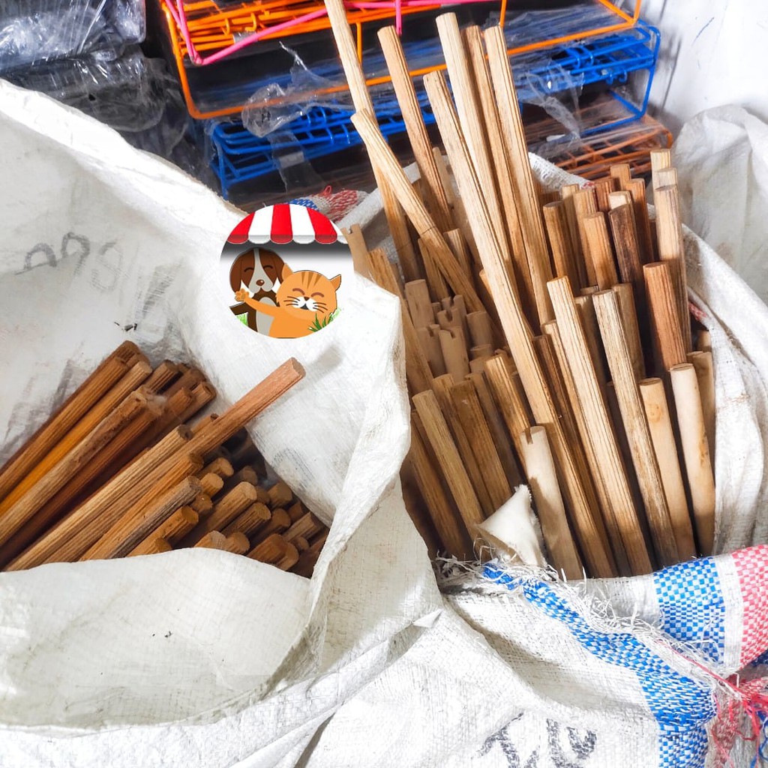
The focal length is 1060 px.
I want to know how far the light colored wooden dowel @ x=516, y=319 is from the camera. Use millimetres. Somewhere near 896 millimetres.
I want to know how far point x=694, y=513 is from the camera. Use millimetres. Somewhere near 941 millimetres.
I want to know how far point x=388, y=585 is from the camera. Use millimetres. Somewhere near 784 millimetres.
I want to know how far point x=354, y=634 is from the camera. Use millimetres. Somewhere near 755 millimetres.
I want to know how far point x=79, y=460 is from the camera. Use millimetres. Somewhere near 980 millimetres.
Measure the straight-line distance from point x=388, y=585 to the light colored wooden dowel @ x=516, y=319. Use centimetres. approx 25.6 centimetres
